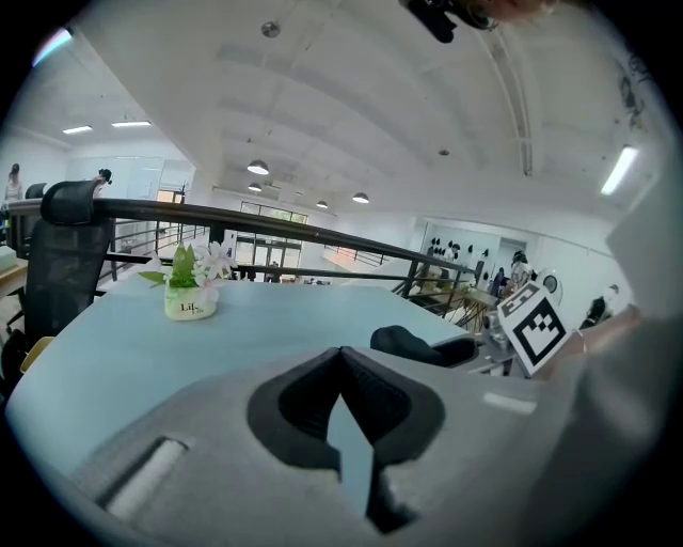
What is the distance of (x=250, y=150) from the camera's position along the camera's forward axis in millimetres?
3969

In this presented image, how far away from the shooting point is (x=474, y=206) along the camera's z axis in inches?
126.78

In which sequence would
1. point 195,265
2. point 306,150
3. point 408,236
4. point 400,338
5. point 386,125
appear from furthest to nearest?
1. point 408,236
2. point 306,150
3. point 386,125
4. point 195,265
5. point 400,338

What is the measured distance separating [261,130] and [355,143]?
2.506 meters

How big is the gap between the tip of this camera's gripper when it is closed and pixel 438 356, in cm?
16.8

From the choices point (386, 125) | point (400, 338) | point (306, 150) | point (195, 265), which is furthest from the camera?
point (306, 150)

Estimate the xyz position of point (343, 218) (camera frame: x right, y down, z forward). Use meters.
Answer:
(0.103, -2.207, 6.791)

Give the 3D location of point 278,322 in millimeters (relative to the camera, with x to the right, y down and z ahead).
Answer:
(-162, 137, 389)

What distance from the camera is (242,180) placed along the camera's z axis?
5154 mm

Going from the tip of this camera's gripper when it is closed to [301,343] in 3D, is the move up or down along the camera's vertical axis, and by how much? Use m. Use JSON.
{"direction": "down", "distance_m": 0.112}

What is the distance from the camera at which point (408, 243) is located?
497.2 centimetres

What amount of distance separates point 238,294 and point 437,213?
5.000m

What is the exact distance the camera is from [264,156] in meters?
4.350

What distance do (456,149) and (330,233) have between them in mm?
4270

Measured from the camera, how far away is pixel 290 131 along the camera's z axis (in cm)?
328.1

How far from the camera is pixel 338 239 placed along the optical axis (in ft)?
2.768

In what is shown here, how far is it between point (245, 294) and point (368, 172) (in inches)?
223.54

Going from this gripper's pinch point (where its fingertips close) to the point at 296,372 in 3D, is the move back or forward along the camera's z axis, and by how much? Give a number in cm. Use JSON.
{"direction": "back", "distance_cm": 3.8}

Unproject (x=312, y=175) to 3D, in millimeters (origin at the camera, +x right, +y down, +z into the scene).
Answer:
(-1092, -3581, 5598)

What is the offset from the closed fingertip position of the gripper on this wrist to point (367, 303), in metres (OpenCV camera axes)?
(0.105, 0.093, 0.550)

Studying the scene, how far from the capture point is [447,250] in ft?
16.517

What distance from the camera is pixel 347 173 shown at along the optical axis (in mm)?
5181

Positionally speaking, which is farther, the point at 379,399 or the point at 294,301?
the point at 294,301

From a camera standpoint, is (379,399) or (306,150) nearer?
(379,399)

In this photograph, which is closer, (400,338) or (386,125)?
(400,338)

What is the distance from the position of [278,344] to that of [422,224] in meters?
5.841

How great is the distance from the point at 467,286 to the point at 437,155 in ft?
11.833
